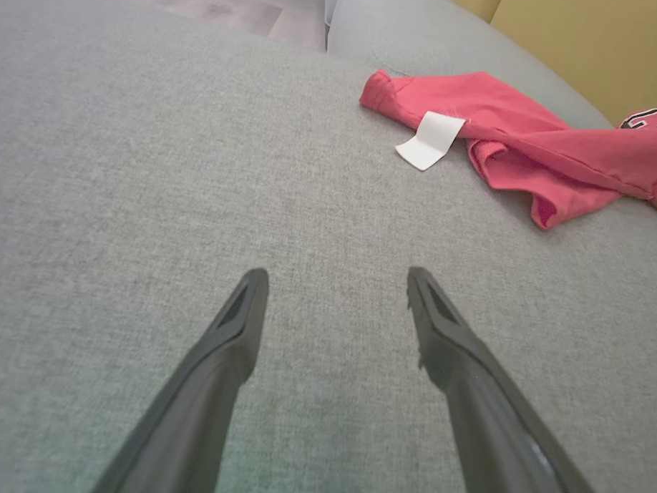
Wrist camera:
width of the white tag at (x=423, y=150), in meters? Answer in JSON.

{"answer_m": 0.025}

Find the depth of the white tag at (x=423, y=150). Use meters. Answer in JSON.

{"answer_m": 0.232}

